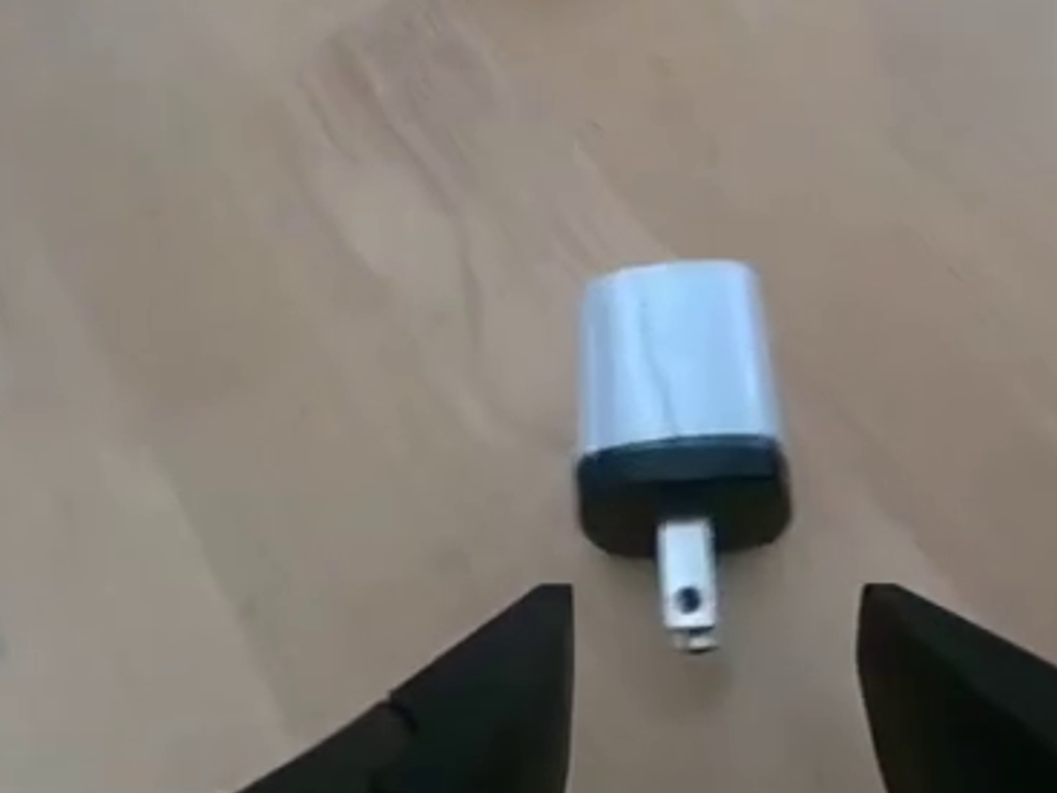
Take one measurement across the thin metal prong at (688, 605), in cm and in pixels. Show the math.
Actual span: about 1.7 cm
Edges: (684, 522), (691, 651)
Span in pixels = sqrt((691 - 684)^2 + (651 - 522)^2) = 129 px
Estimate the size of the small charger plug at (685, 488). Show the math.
Actual span: about 5.3 cm
Edges: (685, 262), (685, 650)
Span in pixels = 650 - 262 = 388 px
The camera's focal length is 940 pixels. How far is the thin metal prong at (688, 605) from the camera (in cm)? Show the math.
Depth = focal length * actual span / span in pixels = 940 * 1.7 / 129 = 12.4 cm
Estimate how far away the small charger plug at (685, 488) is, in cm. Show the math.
Depth = focal length * actual span / span in pixels = 940 * 5.3 / 388 = 12.8 cm
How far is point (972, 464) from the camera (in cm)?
14.7
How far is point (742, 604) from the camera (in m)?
0.140
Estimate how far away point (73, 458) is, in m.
0.158
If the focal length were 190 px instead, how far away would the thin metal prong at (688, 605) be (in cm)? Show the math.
Depth = focal length * actual span / span in pixels = 190 * 1.7 / 129 = 2.5 cm
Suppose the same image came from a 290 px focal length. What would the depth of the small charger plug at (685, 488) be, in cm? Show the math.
Depth = focal length * actual span / span in pixels = 290 * 5.3 / 388 = 4.0 cm
